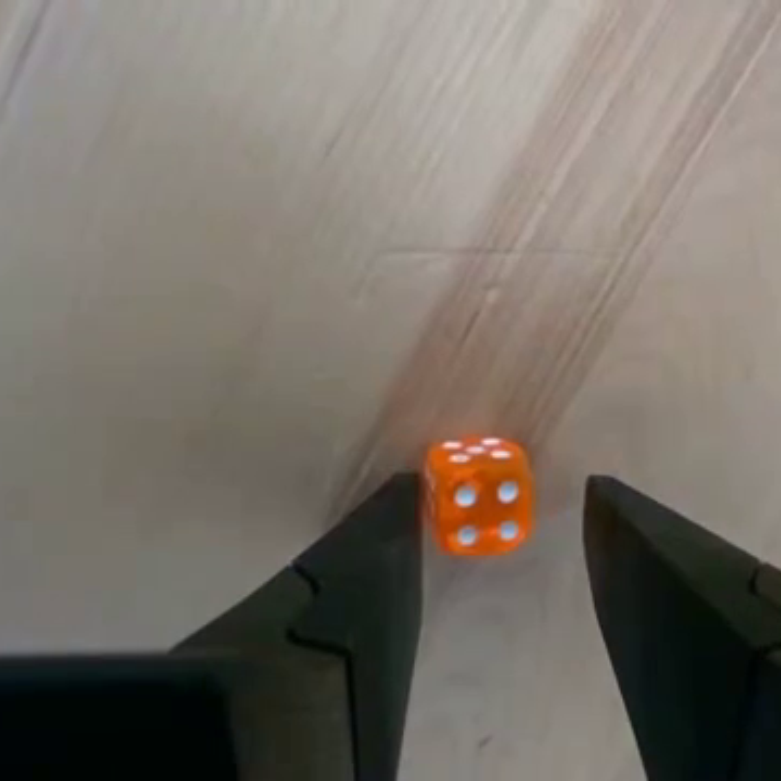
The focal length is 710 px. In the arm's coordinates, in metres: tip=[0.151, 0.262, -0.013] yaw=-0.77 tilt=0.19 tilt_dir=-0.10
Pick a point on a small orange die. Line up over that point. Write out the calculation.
Small orange die: pixel (476, 474)
Where the gripper would land: (514, 507)
Offset right in the picture ~ -0.008 m
Offset up in the picture ~ 0.009 m
Picture right, in the arm's axes = (cos(yaw), sin(yaw)) = (cos(-0.77), sin(-0.77)) = (0.718, -0.696)
Picture up, in the arm's axes = (-sin(yaw), cos(yaw)) = (0.696, 0.718)
Move = offset right * picture right + offset up * picture up = -0.008 * (0.718, -0.696) + 0.009 * (0.696, 0.718) = (0.001, 0.012) m
Target = tip + move = (0.151, 0.262) + (0.001, 0.012) = (0.152, 0.274) m
Length of the move = sqrt(0.001**2 + 0.012**2) = 0.012 m
Lined up before moving (within 0.02 m)? 0.012 < 0.02, so yes
